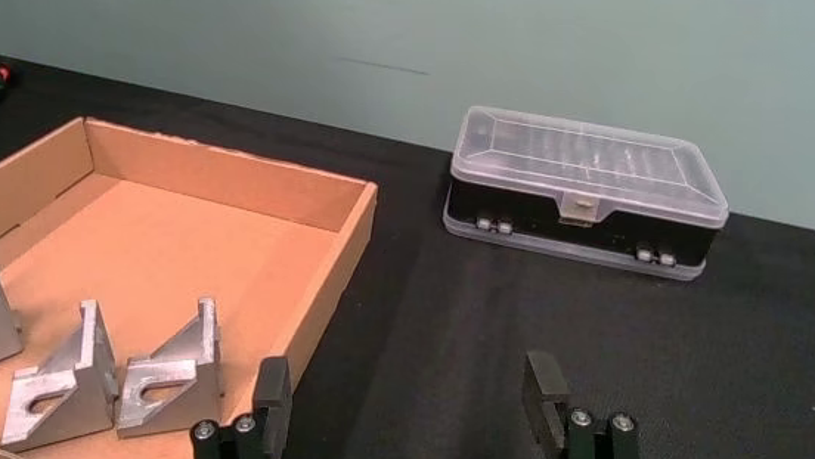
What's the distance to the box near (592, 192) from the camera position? About 32.6 cm
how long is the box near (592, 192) About 15.0 cm
